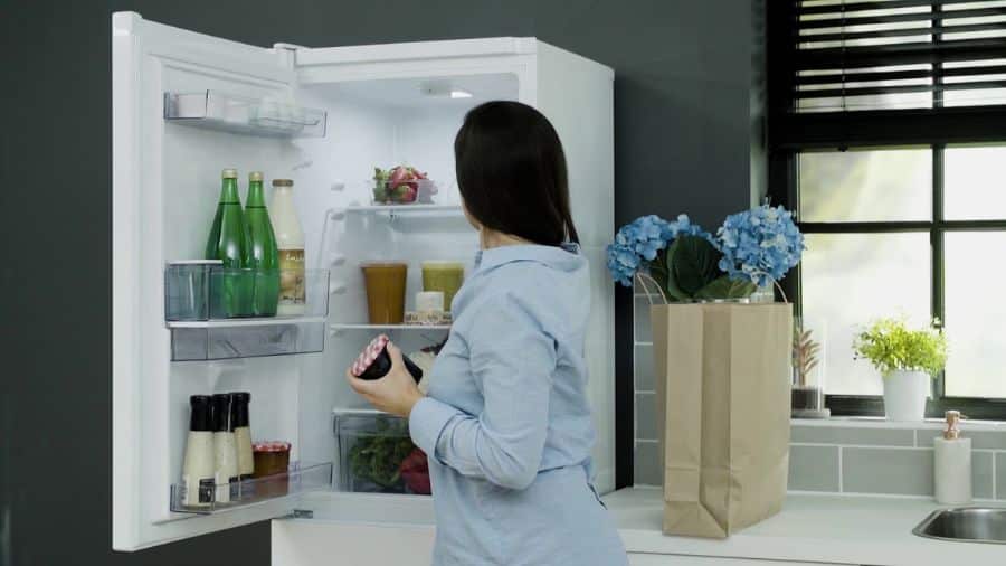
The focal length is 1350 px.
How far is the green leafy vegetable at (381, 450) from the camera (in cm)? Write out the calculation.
Endpoints: (387, 417), (387, 492)
True span ≈ 15.5 cm
Span in the image = 492 - 417 = 75 px
Depth = focal length * true span / span in the image = 1350 * 15.5 / 75 = 279.0 cm
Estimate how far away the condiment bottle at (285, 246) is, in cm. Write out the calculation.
Endpoints: (282, 178), (295, 313)
True span ≈ 25.0 cm
Span in the image = sqrt((295 - 282)^2 + (313 - 178)^2) = 136 px
Depth = focal length * true span / span in the image = 1350 * 25.0 / 136 = 248.2 cm
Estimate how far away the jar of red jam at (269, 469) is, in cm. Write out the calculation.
Endpoints: (271, 441), (271, 496)
True span ≈ 10.1 cm
Span in the image = 496 - 441 = 55 px
Depth = focal length * true span / span in the image = 1350 * 10.1 / 55 = 247.9 cm
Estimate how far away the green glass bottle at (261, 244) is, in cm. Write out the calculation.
Endpoints: (255, 171), (267, 317)
True span ≈ 26.0 cm
Span in the image = sqrt((267 - 255)^2 + (317 - 171)^2) = 146 px
Depth = focal length * true span / span in the image = 1350 * 26.0 / 146 = 240.4 cm
